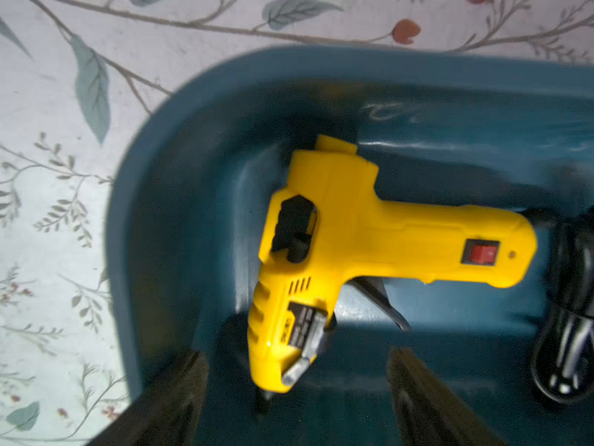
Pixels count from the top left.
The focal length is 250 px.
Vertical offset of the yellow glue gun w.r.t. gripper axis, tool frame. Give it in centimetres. up by 4.3 centimeters
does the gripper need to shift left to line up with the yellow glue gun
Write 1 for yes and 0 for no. 0
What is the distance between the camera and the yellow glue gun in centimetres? approximately 8.9 centimeters
